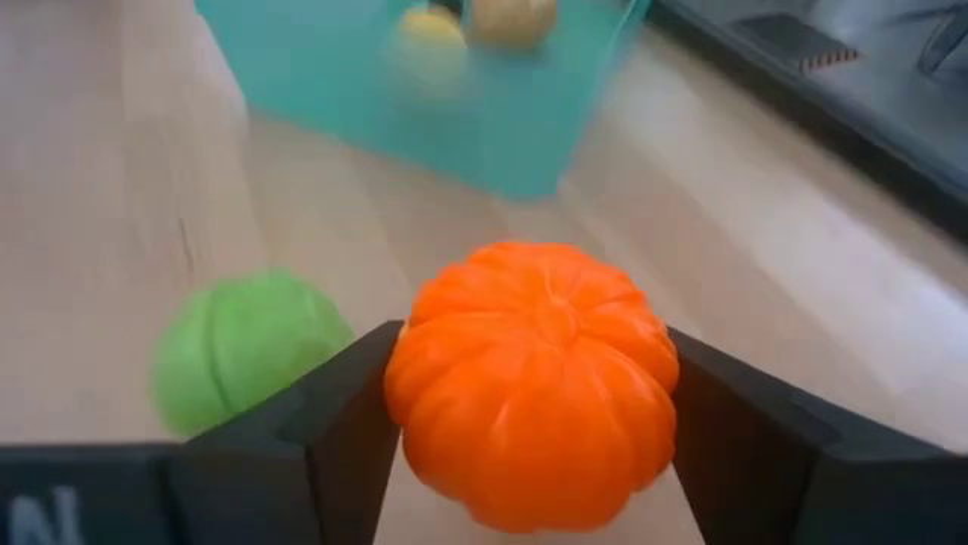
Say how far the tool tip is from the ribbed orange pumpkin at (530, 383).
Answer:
3.4 centimetres
